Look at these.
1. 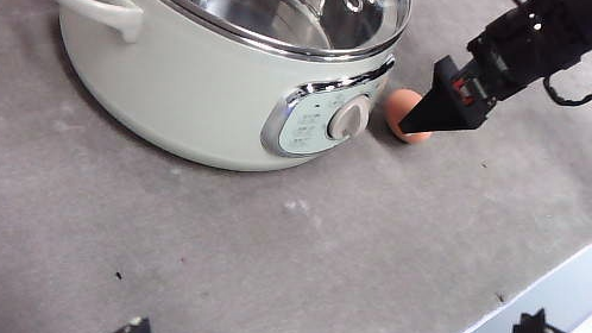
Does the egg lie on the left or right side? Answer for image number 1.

right

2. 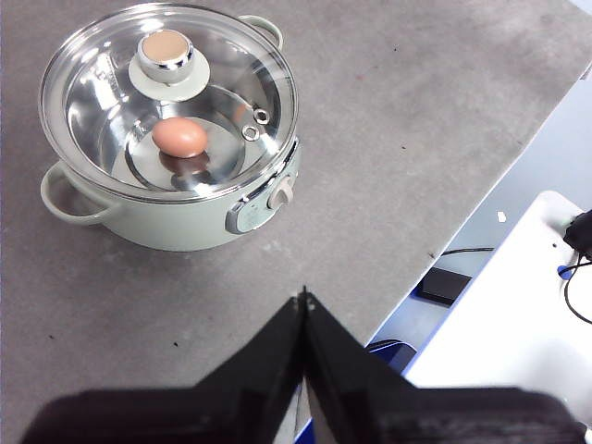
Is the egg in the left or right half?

left

